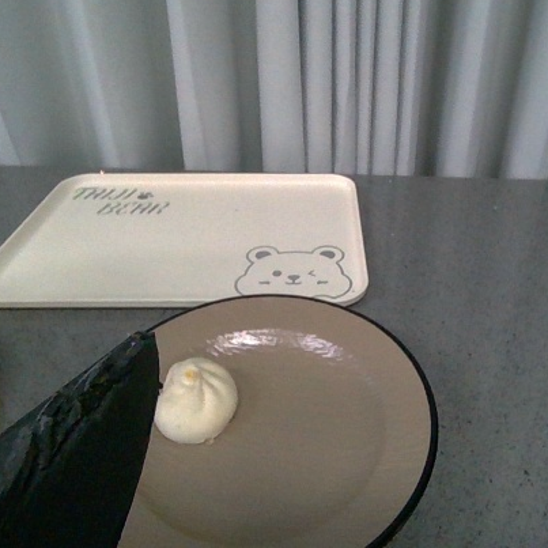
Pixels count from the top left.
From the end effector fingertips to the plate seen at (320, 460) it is 268 millimetres.
